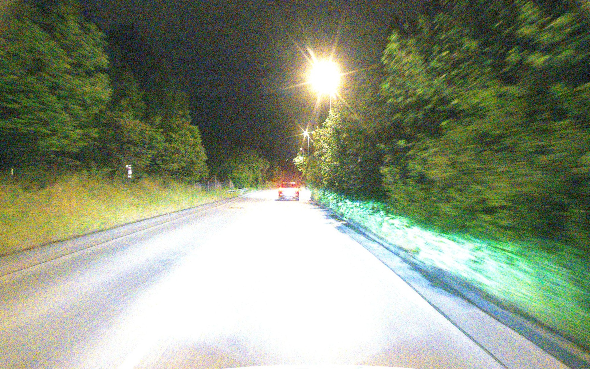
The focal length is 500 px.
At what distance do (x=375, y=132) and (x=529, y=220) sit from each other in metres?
9.96

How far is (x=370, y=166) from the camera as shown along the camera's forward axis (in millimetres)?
15730

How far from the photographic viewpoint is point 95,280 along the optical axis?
793 cm

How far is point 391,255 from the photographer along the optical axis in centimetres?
1086

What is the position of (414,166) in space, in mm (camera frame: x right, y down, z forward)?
(2437, -311, 10572)

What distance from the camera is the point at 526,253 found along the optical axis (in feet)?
20.1

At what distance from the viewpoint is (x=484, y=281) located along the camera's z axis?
6158mm

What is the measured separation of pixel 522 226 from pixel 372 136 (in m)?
10.1

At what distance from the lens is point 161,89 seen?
27.7 meters

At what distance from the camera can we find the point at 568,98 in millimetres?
6702

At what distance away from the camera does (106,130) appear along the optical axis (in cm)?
2020

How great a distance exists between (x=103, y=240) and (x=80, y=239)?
1001 mm

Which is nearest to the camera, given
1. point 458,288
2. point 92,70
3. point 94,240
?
point 458,288

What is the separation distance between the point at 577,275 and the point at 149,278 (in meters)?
6.24

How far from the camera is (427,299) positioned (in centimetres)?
674

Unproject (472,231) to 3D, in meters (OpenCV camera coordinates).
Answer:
(2.30, 0.63, 6.60)

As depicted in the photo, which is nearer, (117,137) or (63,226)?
(63,226)

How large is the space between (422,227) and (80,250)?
310 inches

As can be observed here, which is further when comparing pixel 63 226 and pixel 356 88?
pixel 356 88

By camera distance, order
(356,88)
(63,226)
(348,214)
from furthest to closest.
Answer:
(348,214) → (356,88) → (63,226)

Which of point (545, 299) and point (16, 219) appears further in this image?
point (16, 219)

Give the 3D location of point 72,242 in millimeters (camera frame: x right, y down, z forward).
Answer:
(-5458, 1393, 11907)

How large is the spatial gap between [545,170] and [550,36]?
2.07m
